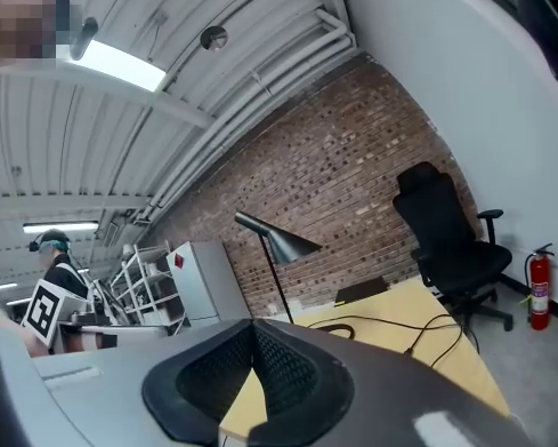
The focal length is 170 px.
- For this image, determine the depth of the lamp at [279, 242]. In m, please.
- 0.520 m
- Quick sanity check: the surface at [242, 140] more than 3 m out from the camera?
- no
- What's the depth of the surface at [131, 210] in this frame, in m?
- 2.662 m
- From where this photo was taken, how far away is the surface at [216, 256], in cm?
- 195.3 cm
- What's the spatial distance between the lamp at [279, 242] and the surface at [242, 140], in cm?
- 195.6 cm
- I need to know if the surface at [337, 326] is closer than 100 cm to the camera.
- yes
